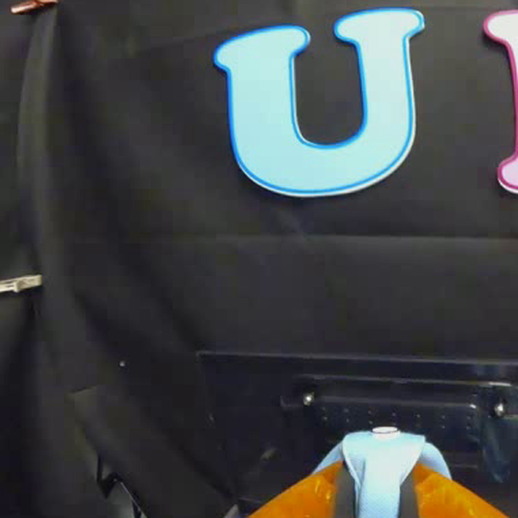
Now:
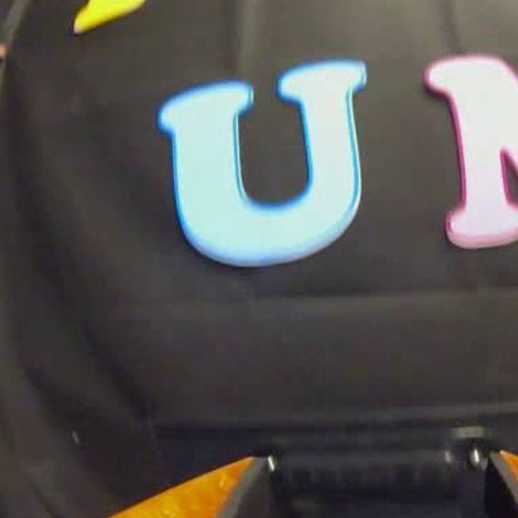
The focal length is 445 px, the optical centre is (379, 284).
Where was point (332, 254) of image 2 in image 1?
[384, 192]
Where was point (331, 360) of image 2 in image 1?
[374, 299]
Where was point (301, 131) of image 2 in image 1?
[357, 72]
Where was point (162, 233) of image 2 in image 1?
[216, 167]
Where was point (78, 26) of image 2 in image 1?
out of view
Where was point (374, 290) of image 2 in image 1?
[422, 233]
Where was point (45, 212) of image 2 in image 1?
[100, 149]
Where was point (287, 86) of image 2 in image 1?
[344, 29]
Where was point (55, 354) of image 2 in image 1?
[106, 284]
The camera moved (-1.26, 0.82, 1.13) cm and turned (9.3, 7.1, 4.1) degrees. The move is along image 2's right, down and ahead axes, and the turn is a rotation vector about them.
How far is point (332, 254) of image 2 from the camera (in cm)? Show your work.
Match in image 1: (384, 192)
Lens distortion: too large to triangulate
Depth by eye ~ 62.4 cm
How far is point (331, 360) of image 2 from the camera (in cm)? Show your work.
Match in image 1: (374, 299)
Lens distortion: too large to triangulate
Depth by eye ~ 64.6 cm
